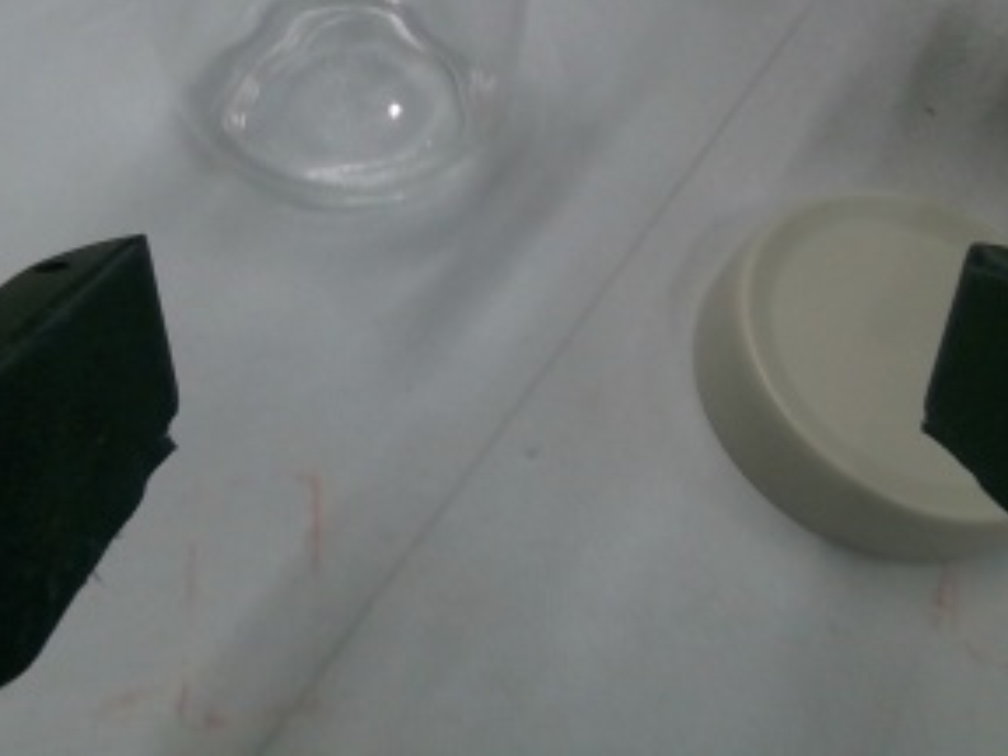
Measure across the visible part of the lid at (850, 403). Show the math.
Actual span ~ 7.7 cm
Edge pixels: (832, 201), (864, 550)
Span in pixels = sqrt((864 - 832)**2 + (550 - 201)**2) = 350 px
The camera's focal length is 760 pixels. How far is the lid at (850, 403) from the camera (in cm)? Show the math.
Distance from the camera = focal length * actual span / span in pixels = 760 * 7.7 / 350 = 16.7 cm
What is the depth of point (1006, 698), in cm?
14.4
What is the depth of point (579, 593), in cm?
14.6
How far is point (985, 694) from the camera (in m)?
0.144
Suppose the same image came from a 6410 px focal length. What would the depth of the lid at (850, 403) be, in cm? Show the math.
Distance from the camera = focal length * actual span / span in pixels = 6410 * 7.7 / 350 = 141.0 cm
